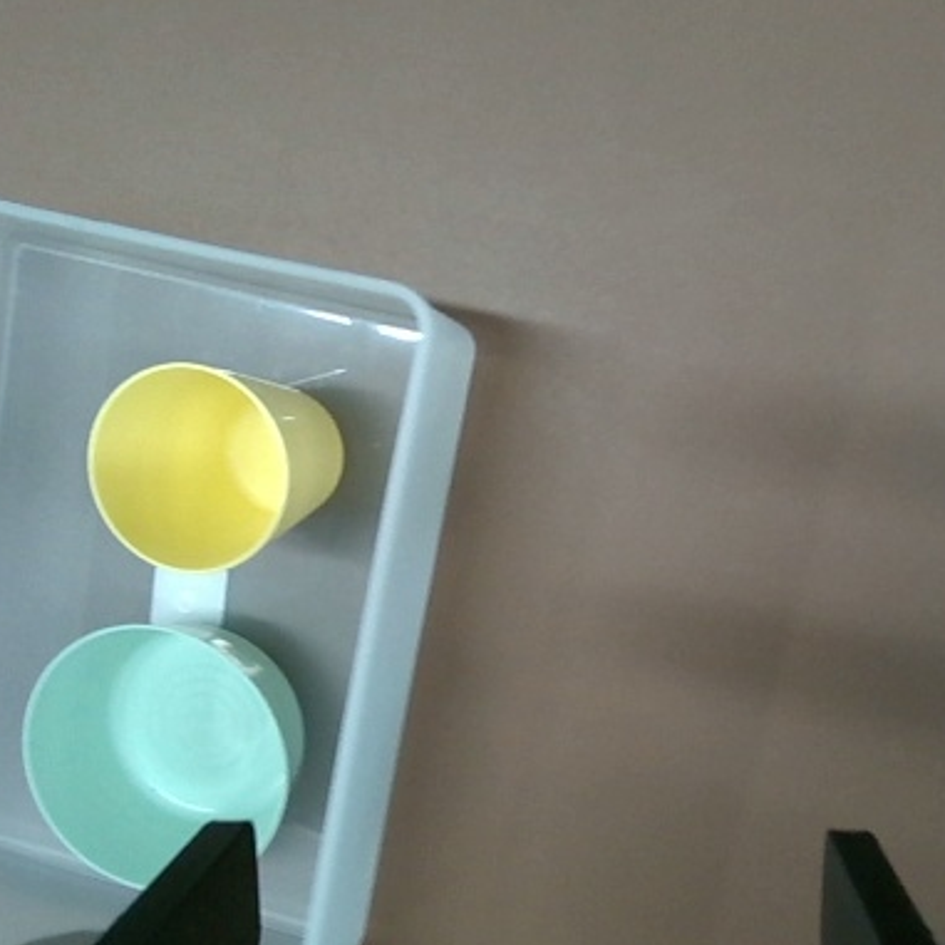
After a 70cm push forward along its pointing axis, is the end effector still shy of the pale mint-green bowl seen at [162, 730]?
No

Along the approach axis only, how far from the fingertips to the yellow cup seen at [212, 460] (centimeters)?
25.2

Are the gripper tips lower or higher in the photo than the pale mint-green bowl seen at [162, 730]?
Lower

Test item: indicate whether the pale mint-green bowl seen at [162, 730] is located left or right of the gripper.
left

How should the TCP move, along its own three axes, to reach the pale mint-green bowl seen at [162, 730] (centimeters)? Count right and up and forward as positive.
(-19.7, -6.2, 28.1)

